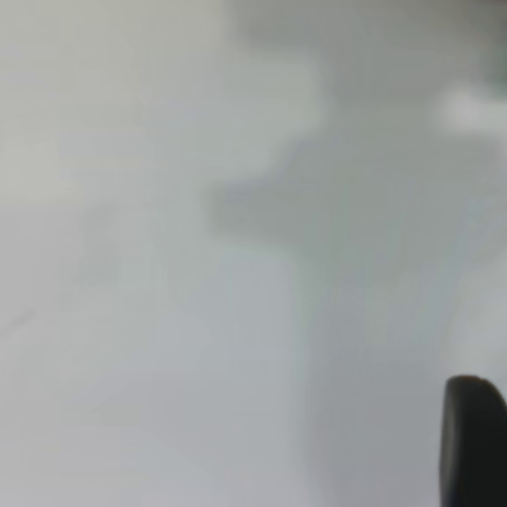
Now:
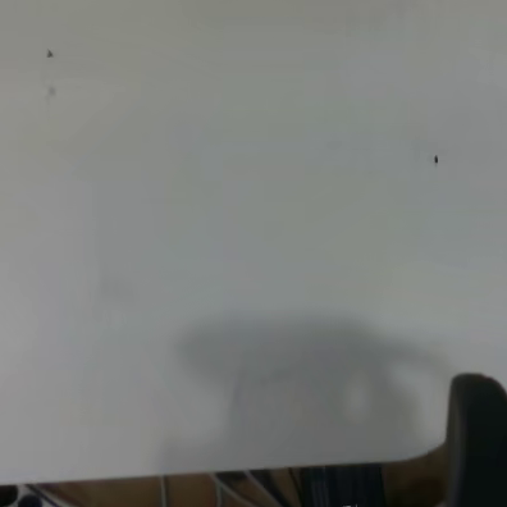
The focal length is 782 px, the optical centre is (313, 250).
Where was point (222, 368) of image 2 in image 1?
out of view
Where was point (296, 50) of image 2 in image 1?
[293, 351]
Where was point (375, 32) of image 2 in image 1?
[390, 323]
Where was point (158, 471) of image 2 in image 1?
out of view
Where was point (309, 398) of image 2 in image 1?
out of view
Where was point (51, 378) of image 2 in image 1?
out of view
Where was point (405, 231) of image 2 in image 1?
out of view
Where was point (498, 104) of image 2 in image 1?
out of view
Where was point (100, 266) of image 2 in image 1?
out of view
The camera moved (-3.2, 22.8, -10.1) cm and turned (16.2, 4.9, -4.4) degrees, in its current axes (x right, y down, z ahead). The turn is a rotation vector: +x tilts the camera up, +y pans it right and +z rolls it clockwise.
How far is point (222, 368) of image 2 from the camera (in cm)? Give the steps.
Match in image 1: out of view, so can't triangulate
Estimated depth ≈ 37.4 cm
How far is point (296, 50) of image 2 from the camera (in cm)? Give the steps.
Match in image 1: (293, 351)
Lens distortion: small
Corrected for the turn = (293, 351) rotated by (-16.2, -4.9, 4.4) degrees = (204, 588)
Disparity in y = 588 − 50 = 538 px
Pixels from centre = 588 − 250 = 338 px
Depth = (focal length × move down − pixels from centre × move ahead) ÷ disparity = (782 × 22.8 − 338 × (-10.1)) ÷ 538 = (17829.6 − (-3413.8)) ÷ 538 = 21243.4 ÷ 538 = 39.5 cm
